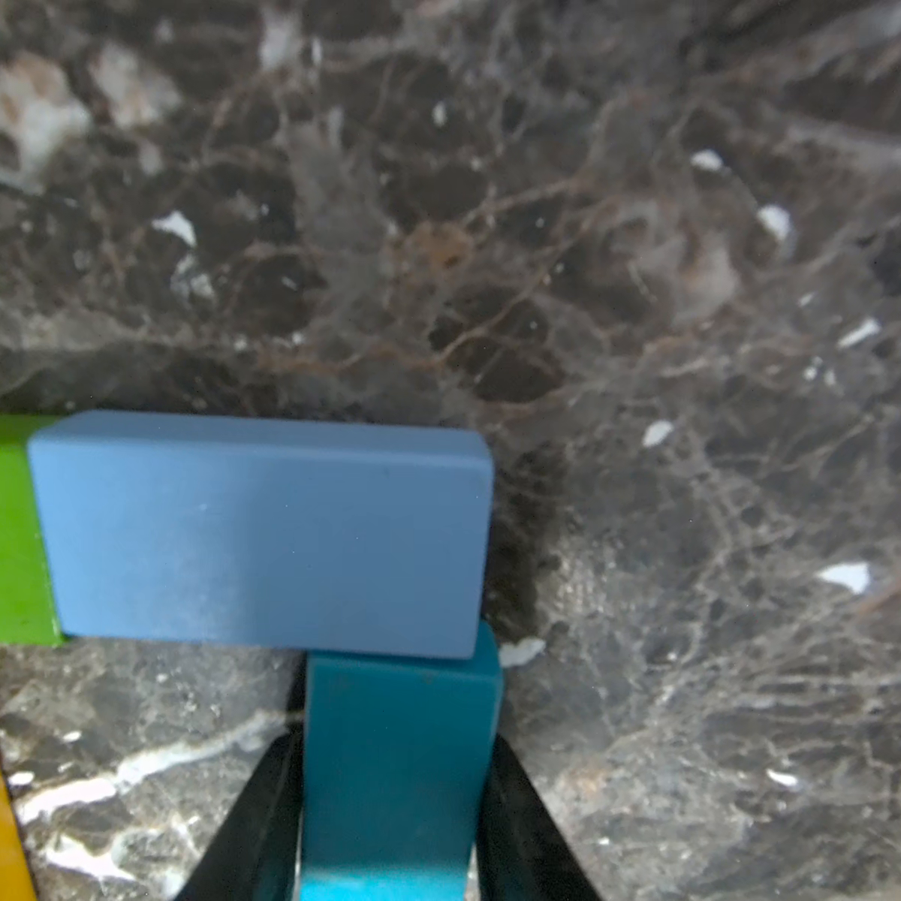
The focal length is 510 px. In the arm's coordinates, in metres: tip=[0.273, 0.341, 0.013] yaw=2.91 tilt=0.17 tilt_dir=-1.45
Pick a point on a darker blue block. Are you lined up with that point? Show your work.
Darker blue block: pixel (393, 766)
Going straight down, the gripper lands at: (386, 748)
Gap right in the picture: about 0.002 m
Gap up in the picture: about 0.012 m, ignoring height (the point only appears below the landing spot because of the viewpoint)
Picture right, in the arm's axes = (cos(yaw), sin(yaw)) = (cos(2.91), sin(2.91)) = (-0.973, 0.230)
Picture up, in the arm's axes = (-sin(yaw), cos(yaw)) = (-0.230, -0.973)
Move = gap right * picture right + gap up * picture up = 0.002 * (-0.973, 0.230) + 0.012 * (-0.230, -0.973) = (-0.005, -0.011) m
Goal = tip + move = (0.273, 0.341) + (-0.005, -0.011) = (0.268, 0.330) m
Distance to move = sqrt((-0.005)^2 + (-0.011)^2) = 0.012 m
Lined up (within 0.02 m)? 0.012 < 0.02, so yes
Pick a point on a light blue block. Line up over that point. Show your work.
Light blue block: pixel (263, 537)
Going straight down, the gripper lands at: (386, 748)
Gap right in the picture: about -0.015 m
Gap up in the picture: about 0.048 m
Picture right, in the arm's axes = (cos(yaw), sin(yaw)) = (cos(2.91), sin(2.91)) = (-0.973, 0.230)
Picture up, in the arm's axes = (-sin(yaw), cos(yaw)) = (-0.230, -0.973)
Move = gap right * picture right + gap up * picture up = -0.015 * (-0.973, 0.230) + 0.048 * (-0.230, -0.973) = (0.004, -0.050) m
Goal = tip + move = (0.273, 0.341) + (0.004, -0.050) = (0.277, 0.291) m
Distance to move = sqrt(0.004^2 + (-0.050)^2) = 0.050 m
Lined up before moving (within 0.02 m)? 0.050 >= 0.02, so no
